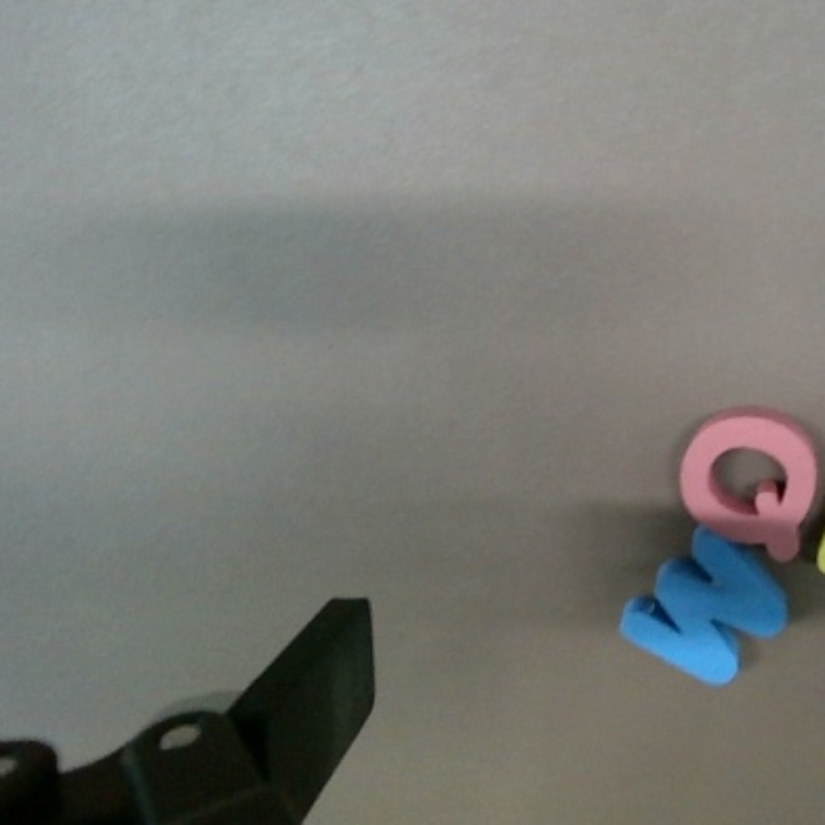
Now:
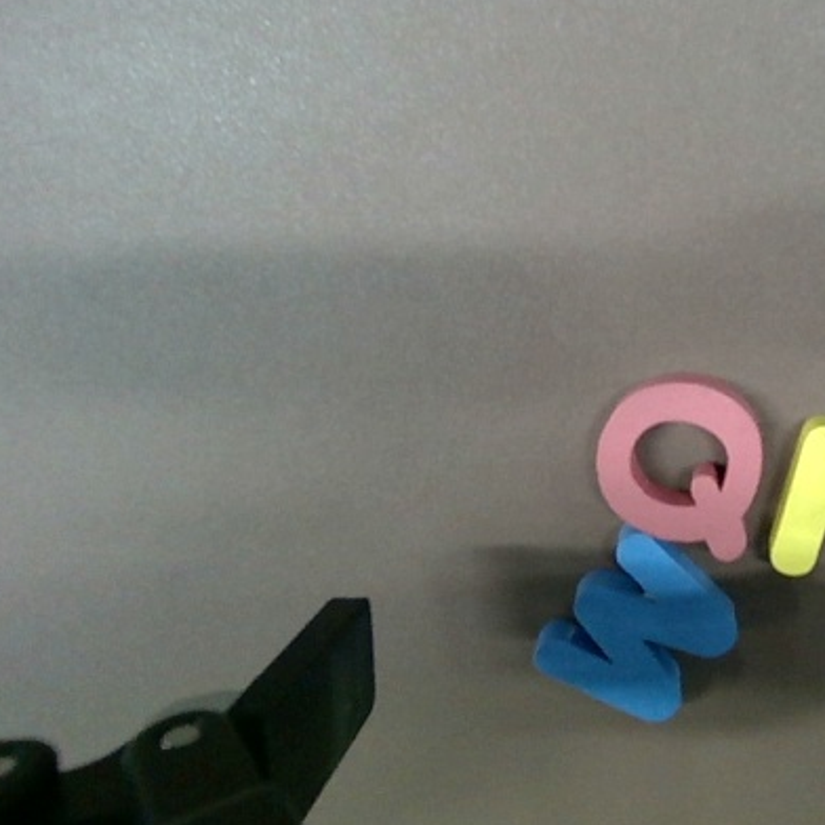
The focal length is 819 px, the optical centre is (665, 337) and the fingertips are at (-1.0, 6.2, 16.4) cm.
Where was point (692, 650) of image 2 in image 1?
[749, 631]
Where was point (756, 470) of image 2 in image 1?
[810, 489]
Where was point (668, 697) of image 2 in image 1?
[727, 666]
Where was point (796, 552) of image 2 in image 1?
out of view
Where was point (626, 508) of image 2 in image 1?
[701, 513]
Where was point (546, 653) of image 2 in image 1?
[629, 622]
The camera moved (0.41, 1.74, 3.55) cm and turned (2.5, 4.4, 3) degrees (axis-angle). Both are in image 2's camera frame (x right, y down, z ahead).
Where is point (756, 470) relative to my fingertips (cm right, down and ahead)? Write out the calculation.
In image 1: (810, 489)
Lens distortion: small
Without the rotation = (810, 489) rotated by (-2.5, -4.4, -3) degrees = (756, 518)
Disparity in y = 518 − 470 = 48 px
Pixels from centre = 518 − 337 = 181 px
Depth = (focal length × move down − pixels from centre × move ahead) / disparity = (819 × 1.74 − 181 × 3.55) / 48 = (1425.06 − 642.55) / 48 = 782.51 / 48 = 16.3 cm
Right of the camera = (x − centre x) × depth / focal length = (756 − 665) × 16.3 / 819 = 1.8 cm
Down from the camera = (y − centre y) × depth / focal length = (470 − 337) × 16.3 / 819 = 2.6 cm
Offset = (right, down, depth) − fingertips = (1.8, 2.6, 16.3) − (-1.0, 6.2, 16.4) = (2.8, -3.6, -0.1) cm
Between the fingers? no
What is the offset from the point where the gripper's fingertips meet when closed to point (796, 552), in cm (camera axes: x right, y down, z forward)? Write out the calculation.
In image 1: out of view, so can't triangulate
Depth ≈ 15.8 cm
Right of the camera = (x − centre x) × depth / focal length = (796 − 665) × 15.8 / 819 = 2.5 cm
Down from the camera = (y − centre y) × depth / focal length = (552 − 337) × 15.8 / 819 = 4.1 cm
Offset = (right, down, depth) − fingertips = (2.5, 4.1, 15.8) − (-1.0, 6.2, 16.4) = (3.5, -2.1, -0.6) cm
Between the fingers? no
